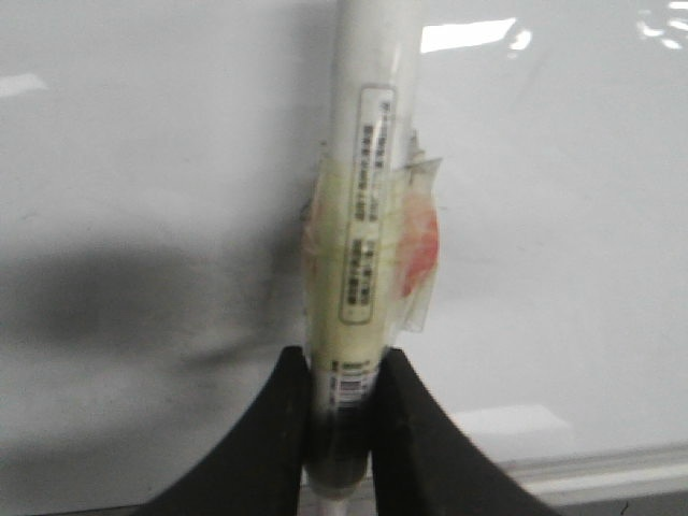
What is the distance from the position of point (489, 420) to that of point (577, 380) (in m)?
0.030

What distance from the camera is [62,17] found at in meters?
0.112

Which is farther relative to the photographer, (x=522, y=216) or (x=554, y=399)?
(x=554, y=399)

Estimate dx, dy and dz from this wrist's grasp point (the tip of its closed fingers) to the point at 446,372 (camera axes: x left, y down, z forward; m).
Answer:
(-0.031, 0.008, 0.044)

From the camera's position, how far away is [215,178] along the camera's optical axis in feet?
0.423

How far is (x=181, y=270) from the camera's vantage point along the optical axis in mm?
138

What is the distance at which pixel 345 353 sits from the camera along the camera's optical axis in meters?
0.100

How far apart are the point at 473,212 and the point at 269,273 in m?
0.056

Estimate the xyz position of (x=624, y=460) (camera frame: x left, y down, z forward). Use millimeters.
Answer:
(-95, 76, 182)

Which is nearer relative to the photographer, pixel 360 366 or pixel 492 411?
pixel 360 366

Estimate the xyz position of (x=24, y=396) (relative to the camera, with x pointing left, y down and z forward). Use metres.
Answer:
(0.089, 0.044, 0.148)

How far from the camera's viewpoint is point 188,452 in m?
0.163

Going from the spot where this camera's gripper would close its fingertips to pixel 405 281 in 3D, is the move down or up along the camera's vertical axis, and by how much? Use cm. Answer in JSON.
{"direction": "up", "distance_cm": 2.4}

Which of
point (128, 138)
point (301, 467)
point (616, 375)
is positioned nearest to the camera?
point (301, 467)

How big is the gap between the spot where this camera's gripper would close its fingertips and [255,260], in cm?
4.2

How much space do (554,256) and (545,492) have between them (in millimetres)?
87

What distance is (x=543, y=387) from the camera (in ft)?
0.547

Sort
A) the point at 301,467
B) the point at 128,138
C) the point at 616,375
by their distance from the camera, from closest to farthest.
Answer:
the point at 301,467 → the point at 128,138 → the point at 616,375

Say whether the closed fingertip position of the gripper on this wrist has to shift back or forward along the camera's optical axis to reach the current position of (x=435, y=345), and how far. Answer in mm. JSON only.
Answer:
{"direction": "forward", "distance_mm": 40}

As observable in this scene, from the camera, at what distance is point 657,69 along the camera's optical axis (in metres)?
0.129

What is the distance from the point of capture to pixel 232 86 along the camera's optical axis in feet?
0.396

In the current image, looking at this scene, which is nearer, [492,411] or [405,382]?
[405,382]

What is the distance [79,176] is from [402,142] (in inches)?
3.12

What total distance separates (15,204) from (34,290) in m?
0.023

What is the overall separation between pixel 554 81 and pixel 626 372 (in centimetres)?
9.7

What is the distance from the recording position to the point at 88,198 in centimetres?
12.8

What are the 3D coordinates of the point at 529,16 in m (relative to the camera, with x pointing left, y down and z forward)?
(-0.042, -0.050, 0.121)
